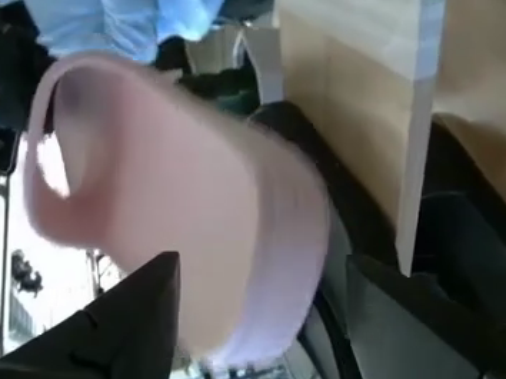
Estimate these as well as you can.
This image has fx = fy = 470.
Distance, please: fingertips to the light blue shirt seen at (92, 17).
roughly 27.8cm
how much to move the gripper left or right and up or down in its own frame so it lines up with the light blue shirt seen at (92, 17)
left 10.6cm, then up 6.2cm
